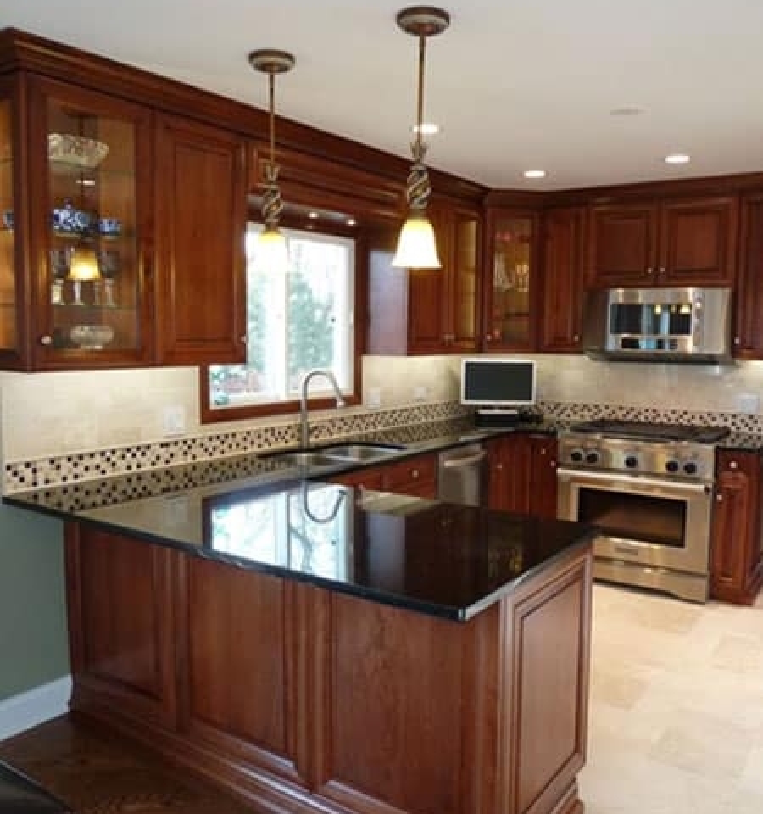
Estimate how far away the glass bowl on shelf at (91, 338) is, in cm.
277.9
